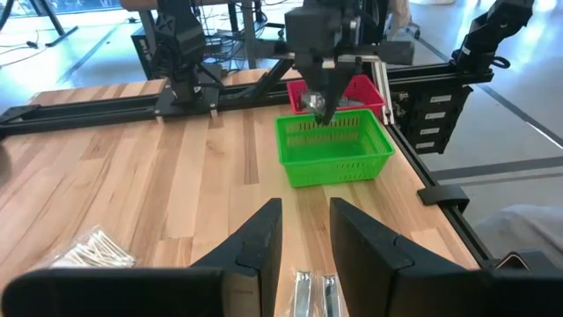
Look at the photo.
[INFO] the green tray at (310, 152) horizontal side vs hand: right
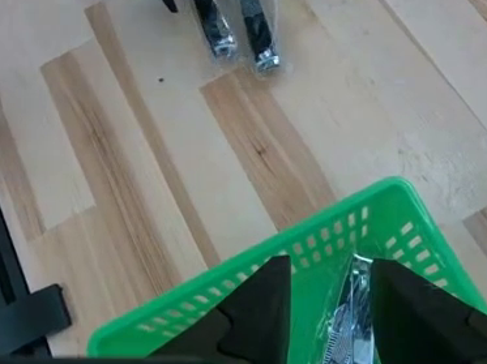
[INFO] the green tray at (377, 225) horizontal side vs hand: right
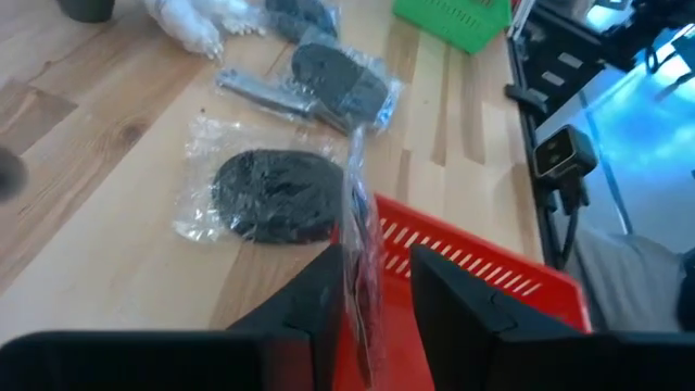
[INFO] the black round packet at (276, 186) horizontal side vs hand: left
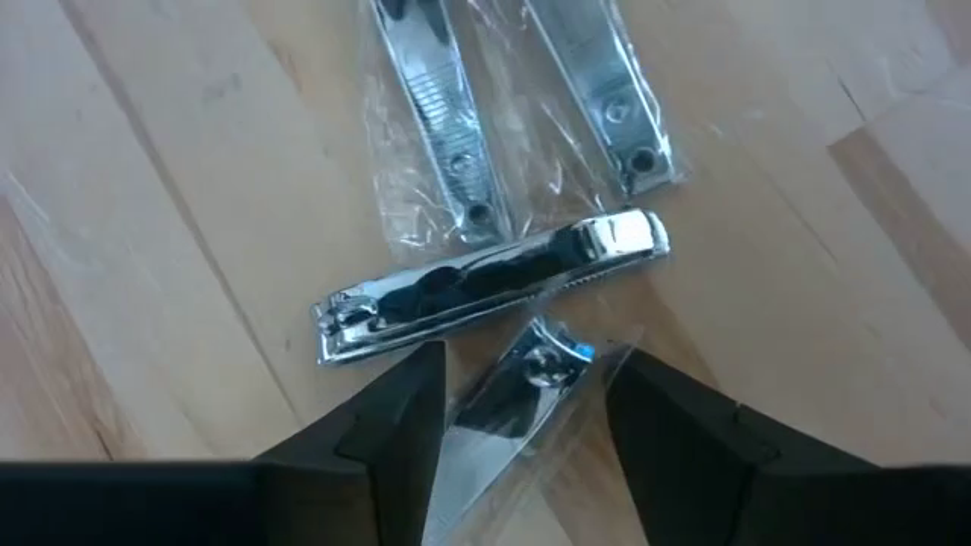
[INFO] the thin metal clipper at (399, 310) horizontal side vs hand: left
